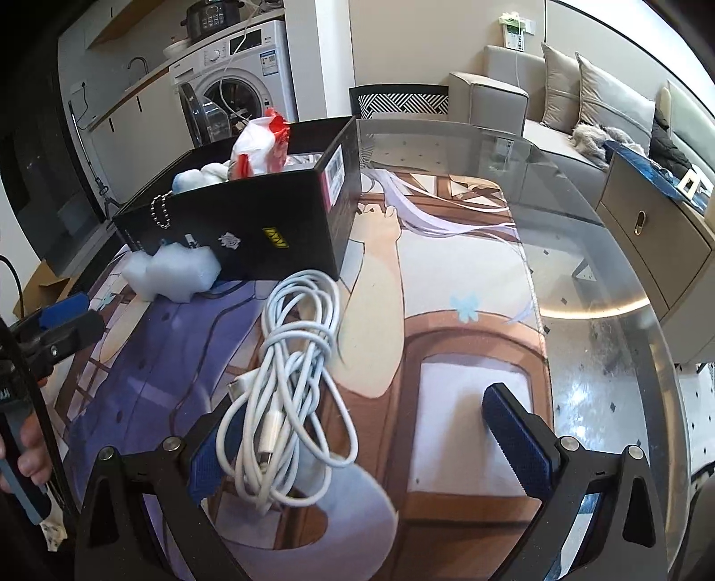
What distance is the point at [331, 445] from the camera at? 10.9 centimeters
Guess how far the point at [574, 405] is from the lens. 10.8 centimeters
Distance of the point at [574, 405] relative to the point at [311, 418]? 13.3 centimeters
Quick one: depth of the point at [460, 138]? 41.0 centimeters
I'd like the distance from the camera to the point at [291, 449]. 9.2 centimeters
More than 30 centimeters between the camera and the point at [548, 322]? no
